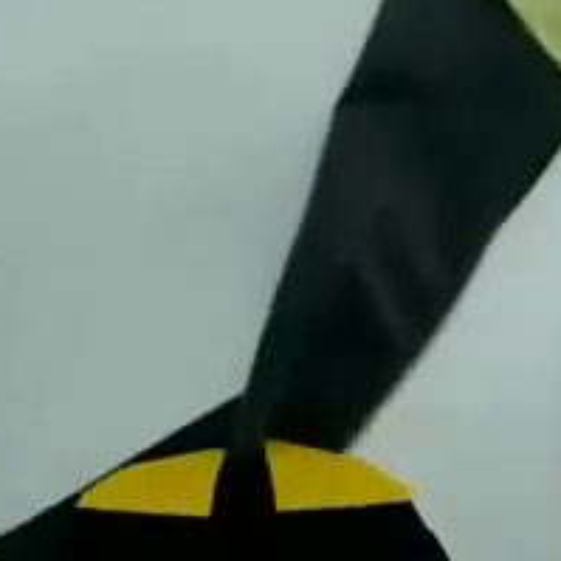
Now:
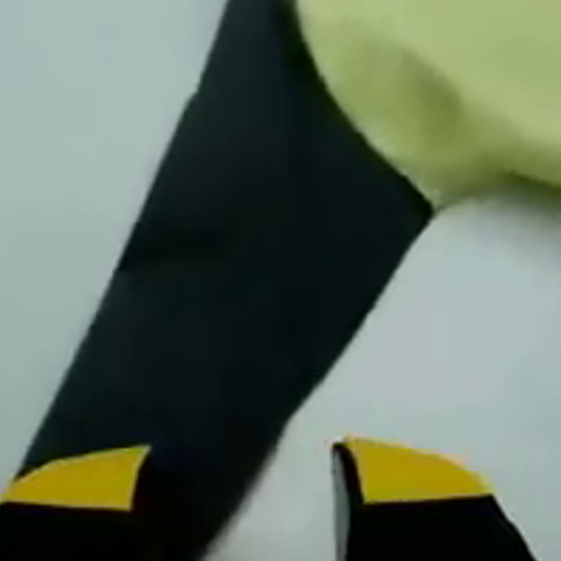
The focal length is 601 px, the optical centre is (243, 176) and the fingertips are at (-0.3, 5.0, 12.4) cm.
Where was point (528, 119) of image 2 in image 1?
out of view
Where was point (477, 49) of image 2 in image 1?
out of view
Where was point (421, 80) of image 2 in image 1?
out of view
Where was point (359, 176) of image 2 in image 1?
[531, 68]
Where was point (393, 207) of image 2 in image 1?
[557, 99]
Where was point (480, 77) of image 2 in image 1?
out of view
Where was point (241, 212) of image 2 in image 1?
[435, 69]
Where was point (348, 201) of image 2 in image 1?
[522, 86]
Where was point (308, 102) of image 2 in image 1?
[489, 0]
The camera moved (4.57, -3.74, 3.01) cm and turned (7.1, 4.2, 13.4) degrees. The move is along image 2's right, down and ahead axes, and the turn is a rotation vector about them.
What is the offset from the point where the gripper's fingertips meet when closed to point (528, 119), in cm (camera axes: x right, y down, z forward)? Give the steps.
In image 1: out of view, so can't triangulate
Depth by eye ≈ 17.7 cm
Right of the camera ≈ 9.2 cm
Down from the camera ≈ -1.8 cm
From the fingertips = (right, down, depth) − fingertips = (9.2, -1.8, 17.7) − (-0.3, 5.0, 12.4) = (9.5, -6.8, 5.3) cm
Would the fingertips close on that exact spot? no
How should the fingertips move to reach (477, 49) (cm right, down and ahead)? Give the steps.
In image 1: out of view, so can't triangulate
Depth by eye ≈ 23.5 cm
Right of the camera ≈ 9.8 cm
Down from the camera ≈ -5.3 cm
From the fingertips = (right, down, depth) − fingertips = (9.8, -5.3, 23.5) − (-0.3, 5.0, 12.4) = (10.1, -10.3, 11.1) cm
Would the fingertips close on that exact spot? no
